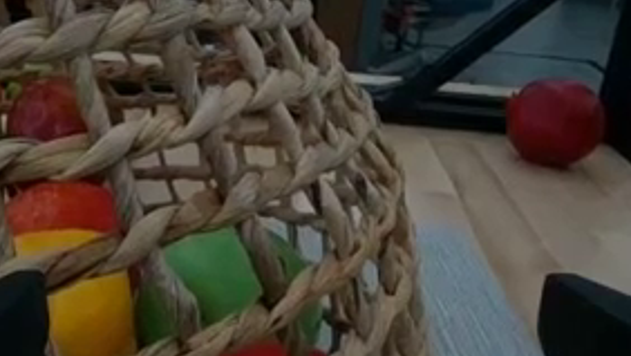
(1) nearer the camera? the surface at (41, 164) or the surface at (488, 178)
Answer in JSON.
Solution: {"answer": "surface at (41, 164)"}
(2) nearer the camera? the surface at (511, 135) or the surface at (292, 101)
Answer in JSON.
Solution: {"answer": "surface at (292, 101)"}
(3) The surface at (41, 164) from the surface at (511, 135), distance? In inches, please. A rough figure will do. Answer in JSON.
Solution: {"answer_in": 26}
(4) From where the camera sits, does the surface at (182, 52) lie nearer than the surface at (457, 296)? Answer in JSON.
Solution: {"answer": true}
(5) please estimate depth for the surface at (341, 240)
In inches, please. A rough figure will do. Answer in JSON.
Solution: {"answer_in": 5}
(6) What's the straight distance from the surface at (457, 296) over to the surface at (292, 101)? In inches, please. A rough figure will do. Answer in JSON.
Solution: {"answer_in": 14}
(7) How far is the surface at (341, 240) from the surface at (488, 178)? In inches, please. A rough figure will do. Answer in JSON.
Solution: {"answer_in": 21}
